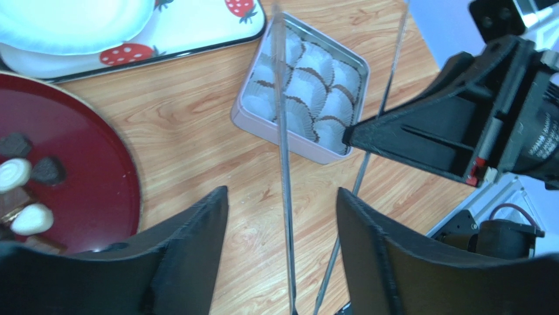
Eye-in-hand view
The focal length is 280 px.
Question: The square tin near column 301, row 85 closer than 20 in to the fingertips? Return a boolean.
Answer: true

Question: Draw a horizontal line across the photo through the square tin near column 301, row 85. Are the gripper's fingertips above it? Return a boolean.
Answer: false

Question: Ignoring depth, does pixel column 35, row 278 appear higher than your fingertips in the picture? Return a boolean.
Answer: false

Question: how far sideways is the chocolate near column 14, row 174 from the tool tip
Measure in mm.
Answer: 283 mm left

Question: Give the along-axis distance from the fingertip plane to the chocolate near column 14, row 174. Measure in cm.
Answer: approx. 9.4 cm

